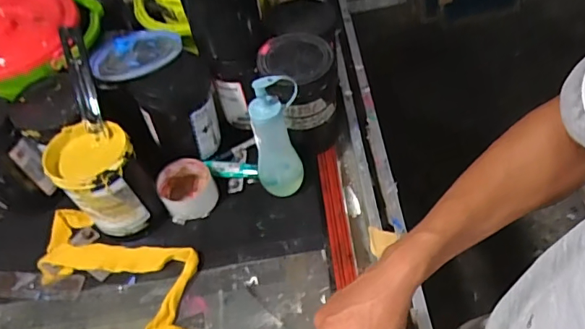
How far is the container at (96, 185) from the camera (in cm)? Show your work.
Edges: (58, 133), (147, 225)
Physical size ≈ 18.3 cm
Size in the image = √((147 − 58)² + (225 − 133)²) = 128 px
Focal length ≈ 470 px
Depth = focal length × physical size / size in the image = 470 × 18.3 / 128 = 67.2 cm
